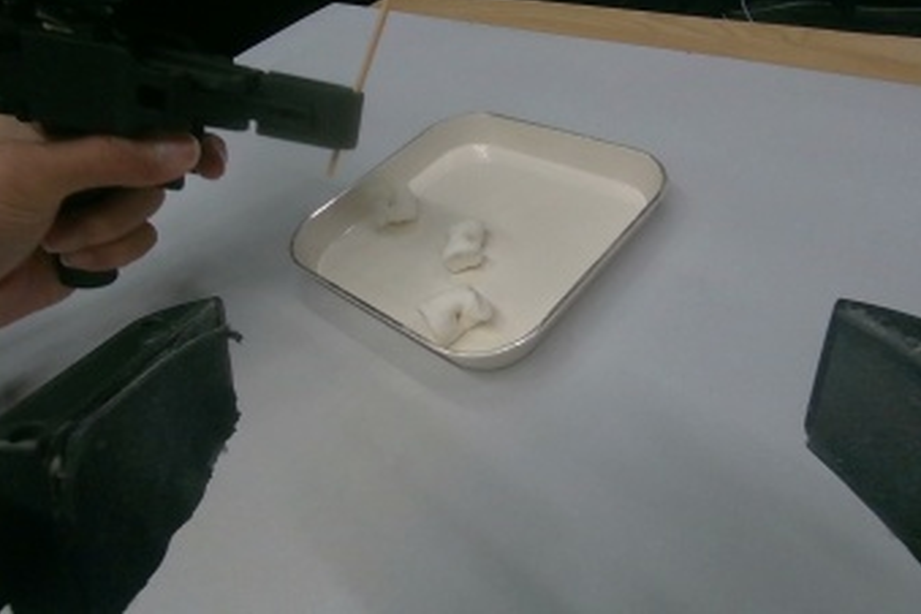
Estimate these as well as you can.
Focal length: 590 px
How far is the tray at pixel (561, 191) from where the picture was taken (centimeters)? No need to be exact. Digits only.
31

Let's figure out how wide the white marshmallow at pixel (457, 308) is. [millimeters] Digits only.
26

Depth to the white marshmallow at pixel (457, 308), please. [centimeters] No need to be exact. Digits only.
25

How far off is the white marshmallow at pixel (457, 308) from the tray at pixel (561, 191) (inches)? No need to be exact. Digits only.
4

